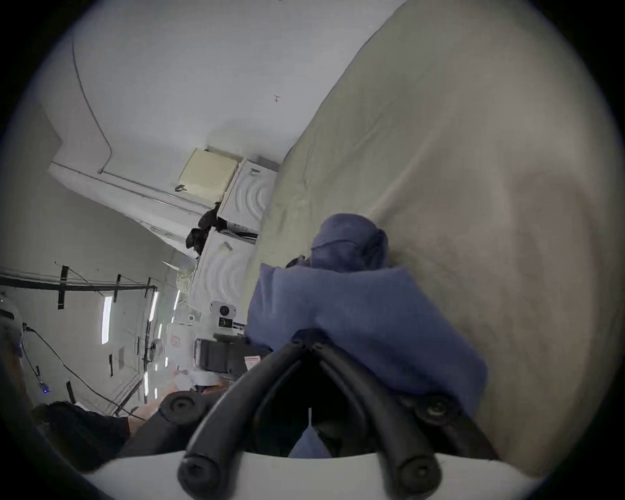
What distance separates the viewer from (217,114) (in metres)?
1.021

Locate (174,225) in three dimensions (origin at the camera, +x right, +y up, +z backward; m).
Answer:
(-1.741, 0.314, -1.897)

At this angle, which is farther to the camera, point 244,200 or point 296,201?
point 244,200

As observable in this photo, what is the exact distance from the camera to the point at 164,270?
595.1cm

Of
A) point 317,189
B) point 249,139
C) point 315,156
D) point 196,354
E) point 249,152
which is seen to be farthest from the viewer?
point 249,152

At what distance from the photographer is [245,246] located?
124.3cm

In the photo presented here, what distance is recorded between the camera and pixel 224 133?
121.6 cm

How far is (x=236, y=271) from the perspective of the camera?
3.900 ft

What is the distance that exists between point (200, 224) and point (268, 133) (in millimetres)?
854

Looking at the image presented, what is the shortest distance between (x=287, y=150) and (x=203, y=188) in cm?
76.5

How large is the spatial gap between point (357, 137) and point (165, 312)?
8.206 metres

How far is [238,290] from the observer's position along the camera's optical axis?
1175 mm

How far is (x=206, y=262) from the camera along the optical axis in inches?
43.70

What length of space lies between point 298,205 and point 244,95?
113.6 centimetres

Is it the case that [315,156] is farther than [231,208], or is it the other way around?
[231,208]

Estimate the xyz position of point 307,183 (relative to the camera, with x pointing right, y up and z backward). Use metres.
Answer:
(-0.011, 0.128, -0.342)

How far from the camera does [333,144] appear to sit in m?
0.281

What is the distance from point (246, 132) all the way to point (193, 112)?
0.496 metres

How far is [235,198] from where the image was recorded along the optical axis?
50.03 inches

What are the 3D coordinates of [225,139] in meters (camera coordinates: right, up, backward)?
(-0.745, 0.950, -1.291)

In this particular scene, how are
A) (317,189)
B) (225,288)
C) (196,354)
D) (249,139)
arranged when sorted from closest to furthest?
(196,354)
(317,189)
(225,288)
(249,139)

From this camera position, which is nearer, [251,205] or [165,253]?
[251,205]

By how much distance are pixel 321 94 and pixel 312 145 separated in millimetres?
700
